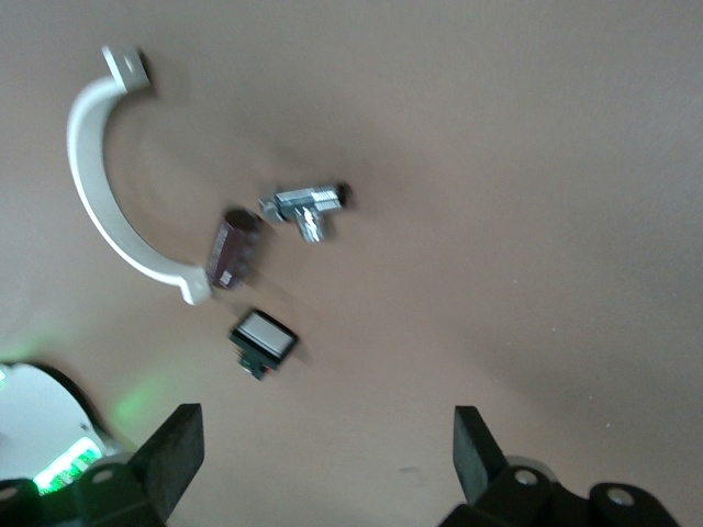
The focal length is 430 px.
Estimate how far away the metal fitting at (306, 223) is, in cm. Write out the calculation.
Physical size ≈ 3.8 cm
Edge pixels: (303, 189), (309, 242)
Size in pixels = sqrt((309 - 303)^2 + (242 - 189)^2) = 53 px
Depth = focal length * physical size / size in pixels = 430 * 3.8 / 53 = 30.8 cm
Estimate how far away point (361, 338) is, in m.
0.341
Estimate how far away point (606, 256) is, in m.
0.249
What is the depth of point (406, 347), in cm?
32.9
